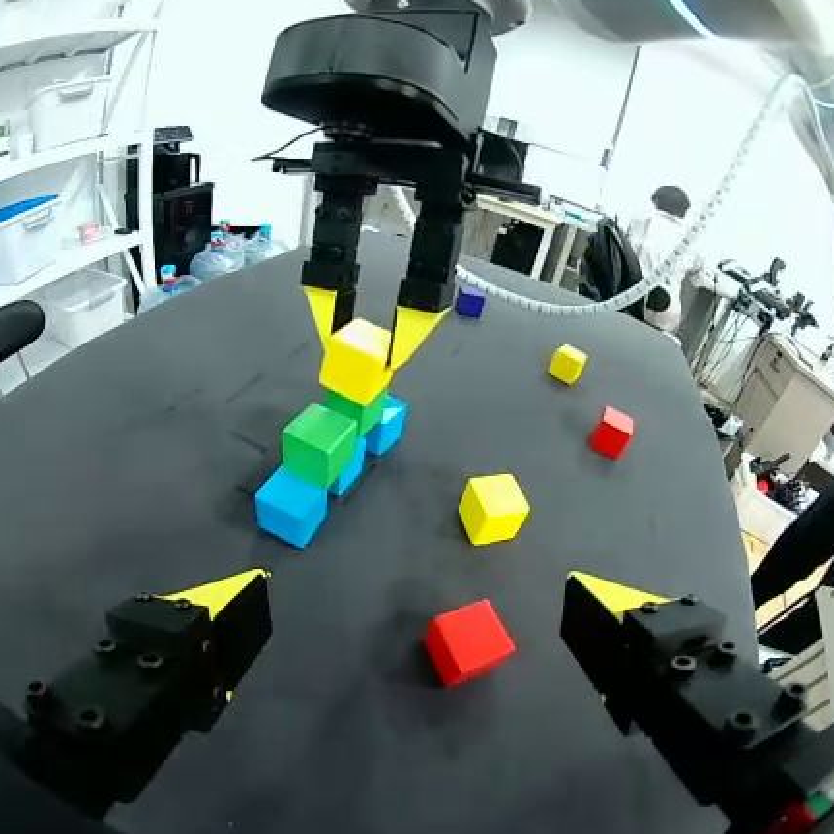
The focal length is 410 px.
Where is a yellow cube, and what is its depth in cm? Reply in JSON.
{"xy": [494, 507], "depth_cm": 23.2}
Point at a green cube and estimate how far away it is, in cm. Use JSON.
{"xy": [316, 440], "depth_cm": 20.6}
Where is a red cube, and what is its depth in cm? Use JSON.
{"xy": [467, 641], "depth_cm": 16.6}
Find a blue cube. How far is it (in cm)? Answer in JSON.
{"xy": [291, 507], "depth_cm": 20.5}
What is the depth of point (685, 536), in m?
0.277
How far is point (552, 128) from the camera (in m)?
2.313
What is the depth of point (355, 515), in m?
0.246
